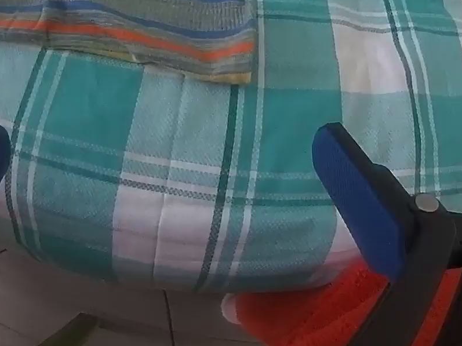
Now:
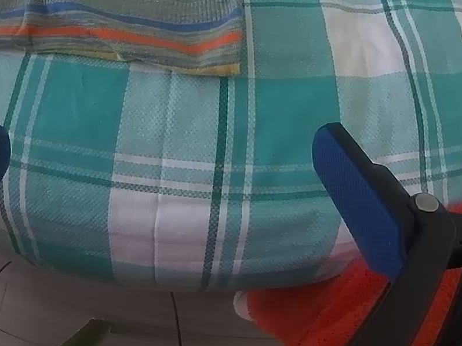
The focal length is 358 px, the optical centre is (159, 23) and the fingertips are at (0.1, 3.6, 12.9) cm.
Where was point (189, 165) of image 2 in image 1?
[195, 168]
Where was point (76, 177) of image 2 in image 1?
[85, 172]
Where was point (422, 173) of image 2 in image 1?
[417, 189]
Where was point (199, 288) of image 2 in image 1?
[194, 287]
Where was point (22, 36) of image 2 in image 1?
[39, 31]
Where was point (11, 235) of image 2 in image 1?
[15, 225]
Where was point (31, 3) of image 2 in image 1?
out of view
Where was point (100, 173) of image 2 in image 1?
[109, 170]
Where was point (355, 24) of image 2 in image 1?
[362, 42]
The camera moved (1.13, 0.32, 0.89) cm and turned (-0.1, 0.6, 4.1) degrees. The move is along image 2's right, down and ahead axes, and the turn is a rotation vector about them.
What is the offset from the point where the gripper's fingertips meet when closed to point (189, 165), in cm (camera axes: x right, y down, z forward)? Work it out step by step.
In image 1: (195, 168)
Lens distortion: too large to triangulate
Estimated depth ≈ 25.2 cm
Right of the camera ≈ 2.2 cm
Down from the camera ≈ 10.7 cm
From the fingertips = (right, down, depth) - fingertips = (2.2, 10.7, 25.2) - (0.1, 3.6, 12.9) = (2.1, 7.1, 12.3) cm
Between the fingers? no
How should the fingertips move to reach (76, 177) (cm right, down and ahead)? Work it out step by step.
In image 1: (85, 172)
Lens distortion: too large to triangulate
Estimated depth ≈ 25.6 cm
Right of the camera ≈ -6.4 cm
Down from the camera ≈ 12.1 cm
From the fingertips = (right, down, depth) - fingertips = (-6.4, 12.1, 25.6) - (0.1, 3.6, 12.9) = (-6.5, 8.5, 12.7) cm
Between the fingers? no
